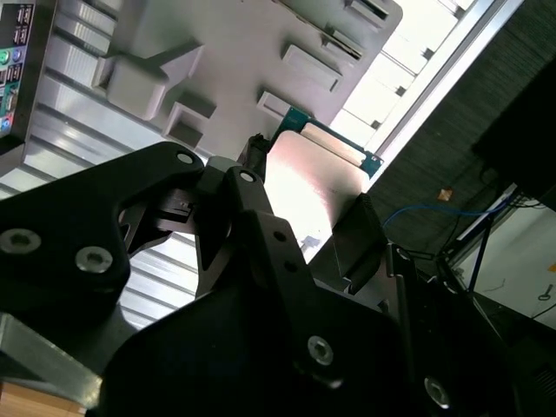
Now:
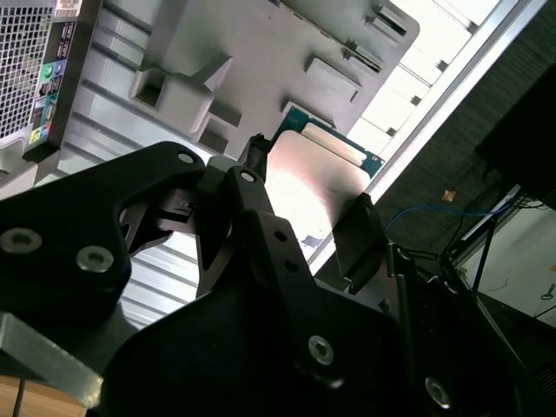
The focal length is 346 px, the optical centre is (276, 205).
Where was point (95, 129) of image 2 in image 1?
[63, 122]
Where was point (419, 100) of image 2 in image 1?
[404, 90]
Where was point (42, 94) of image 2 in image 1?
[0, 82]
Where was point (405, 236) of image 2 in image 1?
[401, 236]
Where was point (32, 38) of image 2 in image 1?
out of view
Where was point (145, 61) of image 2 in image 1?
[112, 48]
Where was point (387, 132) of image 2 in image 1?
[372, 125]
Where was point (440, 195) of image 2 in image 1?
[436, 194]
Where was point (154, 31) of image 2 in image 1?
[120, 16]
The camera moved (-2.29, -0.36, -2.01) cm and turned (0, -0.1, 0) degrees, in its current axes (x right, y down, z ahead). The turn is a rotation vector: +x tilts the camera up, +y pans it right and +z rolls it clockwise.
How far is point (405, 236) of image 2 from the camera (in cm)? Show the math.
Match in image 1: (401, 236)
Lens distortion: small
Without the rotation = (401, 236) rotated by (0, 0.1, 0) degrees = (402, 236)
Shift in x = 402 - 405 = -3 px, too small to triangulate
Depth: about 147.1 cm
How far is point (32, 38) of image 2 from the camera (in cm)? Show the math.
Match in image 1: out of view, so can't triangulate
Depth: about 26.4 cm
